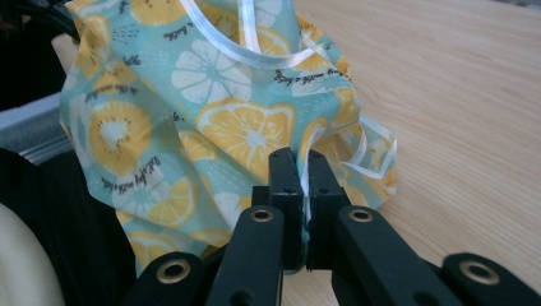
So how far is point x=356, y=184 from point x=394, y=79? Answer in centimetres. Reply in plain English.

Measured in 3D, the distance from point x=356, y=184 to point x=394, y=79 is 18 centimetres.

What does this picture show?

It shows a black gripper holding a pale blue-green fabric item with a yellow citrus print over a light wood-grain surface.

What's the length of the vector from the cloth at x=192, y=109 to point x=255, y=237? Answer in centimetres. Reply in plain English.

A straight line from the cloth at x=192, y=109 to point x=255, y=237 would be 8 centimetres long.

Give me the depth of the cloth at x=192, y=109. Answer in centimetres. Reply in plain English.

The cloth at x=192, y=109 lies at roughly 13 centimetres from the camera.

Give the depth of point x=202, y=56 relative to the camera. Answer in centimetres. Reply in plain English.

Point x=202, y=56 appears at a camera distance of 14 centimetres.

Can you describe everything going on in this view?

A black two-fingered gripper is pinching a light blue-green fabric item printed with yellow and white fruit slices and trimmed with white edging. Below it is a pale wood-grain surface, and on the left there are dark material, a grey edge and a rounded cream-coloured shape. The gripper's arms have brass-coloured ringed holes in them.

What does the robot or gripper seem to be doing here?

It seems to be holding or moving a fruit-patterned fabric item.

